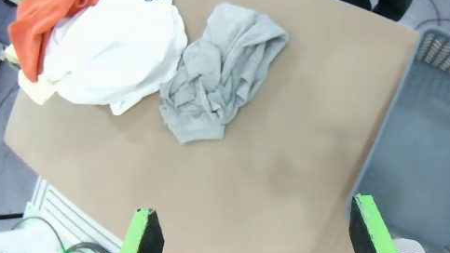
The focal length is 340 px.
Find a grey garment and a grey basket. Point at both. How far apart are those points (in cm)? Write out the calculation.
Grey garment: at (224, 68), depth ≈ 55.7 cm
Grey basket: at (441, 171), depth ≈ 52.3 cm
Offset in the image plane ≈ 40.6 cm
Depth offset = 55.7 − 52.3 = 3.4 cm
Straight-line distance = √(offset in the image plane² + depth offset²) = √(40.6² + 3.4²) = 40.7 cm
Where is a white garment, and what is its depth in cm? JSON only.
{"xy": [112, 54], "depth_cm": 51.6}
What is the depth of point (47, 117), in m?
0.68
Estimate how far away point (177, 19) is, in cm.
61.2
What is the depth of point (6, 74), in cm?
183.3
